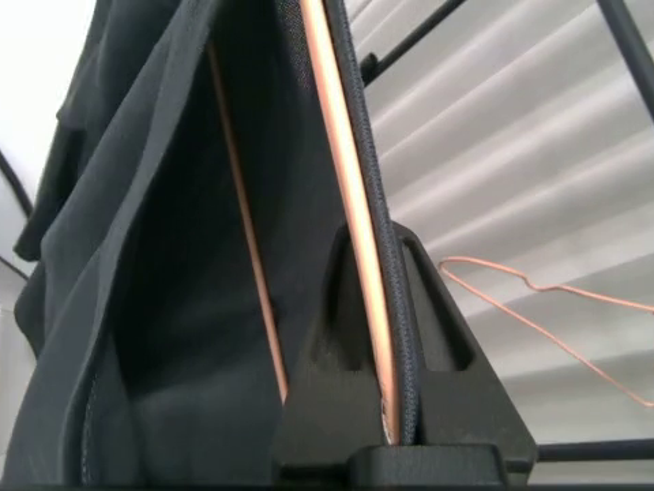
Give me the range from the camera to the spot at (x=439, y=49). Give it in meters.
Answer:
1.541 m
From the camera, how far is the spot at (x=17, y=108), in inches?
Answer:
44.4 in
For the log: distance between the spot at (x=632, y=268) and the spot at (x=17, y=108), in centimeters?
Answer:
155.0 cm
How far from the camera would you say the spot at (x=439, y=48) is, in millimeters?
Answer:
1541 mm
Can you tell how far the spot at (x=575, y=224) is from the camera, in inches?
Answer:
43.9 in
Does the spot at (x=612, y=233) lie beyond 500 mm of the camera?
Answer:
yes
